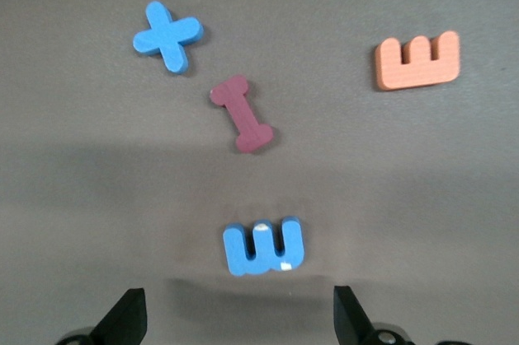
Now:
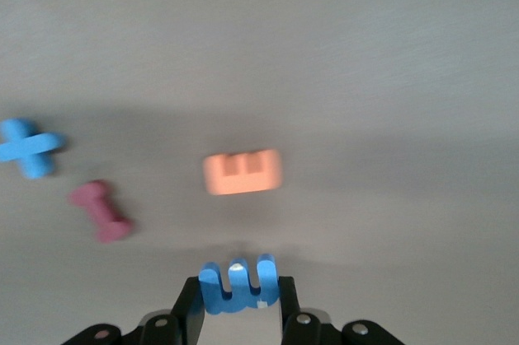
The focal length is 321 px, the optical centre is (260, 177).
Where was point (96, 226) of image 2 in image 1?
[232, 135]
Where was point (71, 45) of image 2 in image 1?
out of view
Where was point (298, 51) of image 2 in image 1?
out of view
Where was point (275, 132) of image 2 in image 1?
[451, 17]
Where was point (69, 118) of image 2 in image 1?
[214, 6]
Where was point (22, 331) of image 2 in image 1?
[135, 265]
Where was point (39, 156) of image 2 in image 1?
[181, 45]
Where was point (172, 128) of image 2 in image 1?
[329, 14]
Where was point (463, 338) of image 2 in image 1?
out of view
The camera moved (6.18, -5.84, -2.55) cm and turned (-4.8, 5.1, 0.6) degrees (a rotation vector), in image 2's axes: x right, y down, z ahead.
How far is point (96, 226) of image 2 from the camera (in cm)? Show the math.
Same point in image 1: (232, 135)
Lens distortion: small
With the camera's turn undone = (232, 135) rotated by (4.8, -5.1, -0.6) degrees = (202, 107)
Parallax in y = 107 - 226 = -119 px
Pixels from centre = 107 - 177 = -70 px
Depth = (focal length · move down - pixels from centre · move ahead) / parallax = (321 · (-5.84) - (-70) · (-2.55)) / (-119) = (-1874.64 - 178.5) / (-119) = -2053.14 / (-119) = 17.3 cm
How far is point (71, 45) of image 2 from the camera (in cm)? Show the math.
Same point in image 1: out of view, so can't triangulate
Depth by eye ≈ 15.0 cm
